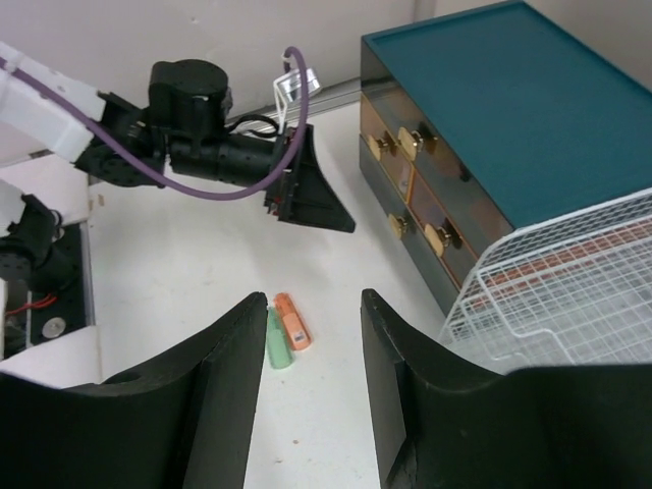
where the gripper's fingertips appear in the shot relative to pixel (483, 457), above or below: Above.
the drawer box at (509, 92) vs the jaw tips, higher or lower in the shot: Higher.
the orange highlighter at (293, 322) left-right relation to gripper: Left.
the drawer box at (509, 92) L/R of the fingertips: Right.
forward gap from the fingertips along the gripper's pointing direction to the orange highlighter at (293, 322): 18.1 cm.
